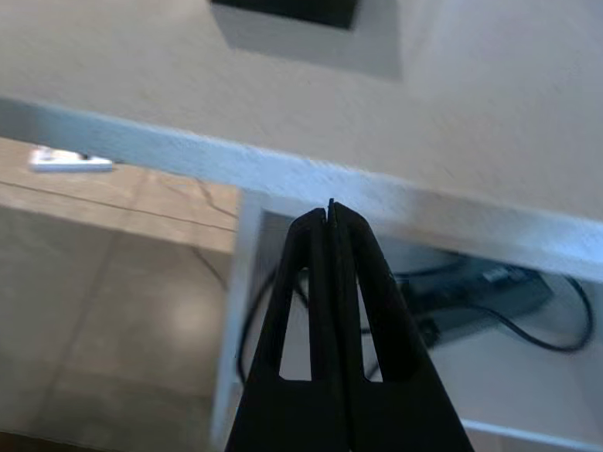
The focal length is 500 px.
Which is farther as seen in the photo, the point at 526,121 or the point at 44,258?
the point at 44,258

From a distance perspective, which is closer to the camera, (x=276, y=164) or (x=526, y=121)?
(x=276, y=164)

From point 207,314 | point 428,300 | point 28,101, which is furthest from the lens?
point 207,314

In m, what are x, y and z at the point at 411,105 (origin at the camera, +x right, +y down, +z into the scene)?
(0.083, -0.091, 0.383)

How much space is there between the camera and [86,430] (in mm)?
1060

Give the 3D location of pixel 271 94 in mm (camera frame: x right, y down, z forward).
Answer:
(-22, -95, 363)

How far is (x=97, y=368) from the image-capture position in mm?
1142

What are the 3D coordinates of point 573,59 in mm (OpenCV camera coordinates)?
(249, -153, 465)

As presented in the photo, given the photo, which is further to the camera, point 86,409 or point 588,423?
point 86,409

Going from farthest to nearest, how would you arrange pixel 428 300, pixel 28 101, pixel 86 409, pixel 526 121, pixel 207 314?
pixel 207 314, pixel 86 409, pixel 428 300, pixel 526 121, pixel 28 101

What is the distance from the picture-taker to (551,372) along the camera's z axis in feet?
2.28

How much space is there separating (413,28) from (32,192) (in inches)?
50.58

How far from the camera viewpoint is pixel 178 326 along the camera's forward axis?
1.24 meters

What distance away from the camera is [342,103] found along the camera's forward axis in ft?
1.21

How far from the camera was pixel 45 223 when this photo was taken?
4.377ft

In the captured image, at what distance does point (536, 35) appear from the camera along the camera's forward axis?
18.93 inches

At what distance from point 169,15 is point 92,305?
996mm

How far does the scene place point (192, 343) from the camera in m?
1.22

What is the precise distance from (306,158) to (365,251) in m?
0.23

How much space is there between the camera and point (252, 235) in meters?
0.39

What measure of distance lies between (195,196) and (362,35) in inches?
44.22

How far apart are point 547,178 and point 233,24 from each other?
0.27 metres

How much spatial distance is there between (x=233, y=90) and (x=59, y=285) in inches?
42.49
